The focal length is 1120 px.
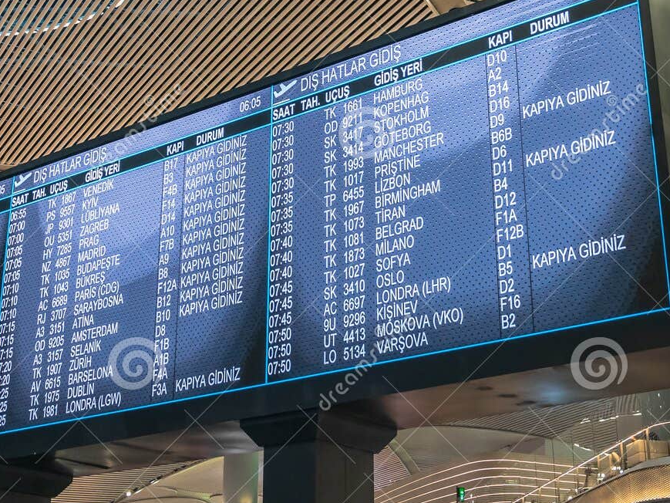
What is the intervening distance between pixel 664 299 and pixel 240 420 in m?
2.24

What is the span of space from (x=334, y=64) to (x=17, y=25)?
19.4ft

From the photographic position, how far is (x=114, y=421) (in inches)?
244

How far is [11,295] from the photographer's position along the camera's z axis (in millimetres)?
7055

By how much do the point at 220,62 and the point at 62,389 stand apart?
5.76 meters

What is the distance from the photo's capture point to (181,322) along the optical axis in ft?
20.3

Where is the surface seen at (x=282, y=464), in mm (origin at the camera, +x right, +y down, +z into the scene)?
(-262, 1060, 5580)

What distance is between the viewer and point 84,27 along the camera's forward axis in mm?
11135

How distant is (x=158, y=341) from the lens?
6.23m

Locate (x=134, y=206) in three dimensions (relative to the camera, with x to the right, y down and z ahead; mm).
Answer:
(-1216, -274, 6745)

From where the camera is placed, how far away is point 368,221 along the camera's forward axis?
5.75 m

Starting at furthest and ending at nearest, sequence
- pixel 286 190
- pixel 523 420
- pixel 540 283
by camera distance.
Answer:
pixel 523 420 > pixel 286 190 > pixel 540 283

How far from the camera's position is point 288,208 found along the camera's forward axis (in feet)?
19.8

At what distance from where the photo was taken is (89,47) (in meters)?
11.4

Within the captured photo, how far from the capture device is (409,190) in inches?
224

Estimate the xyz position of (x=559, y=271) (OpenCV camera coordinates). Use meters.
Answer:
(0.99, 0.09, 5.04)

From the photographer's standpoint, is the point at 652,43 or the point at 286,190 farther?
the point at 286,190

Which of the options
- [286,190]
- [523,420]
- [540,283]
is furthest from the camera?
[523,420]

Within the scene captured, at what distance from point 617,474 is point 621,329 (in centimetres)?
998

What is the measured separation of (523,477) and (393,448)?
16.4ft

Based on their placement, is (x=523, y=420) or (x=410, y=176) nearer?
(x=410, y=176)

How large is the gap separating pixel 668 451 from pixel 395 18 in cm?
647
